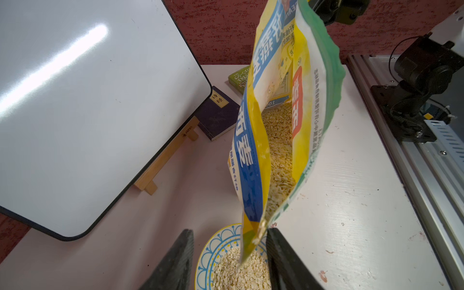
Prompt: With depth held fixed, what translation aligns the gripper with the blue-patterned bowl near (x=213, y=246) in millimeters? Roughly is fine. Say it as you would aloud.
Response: left twenty-five millimetres / down one hundred forty-one millimetres

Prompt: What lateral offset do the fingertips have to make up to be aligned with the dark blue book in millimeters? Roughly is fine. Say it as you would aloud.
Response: left forty millimetres

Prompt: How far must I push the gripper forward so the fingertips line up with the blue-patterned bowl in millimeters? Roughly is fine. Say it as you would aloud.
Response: eighty-five millimetres

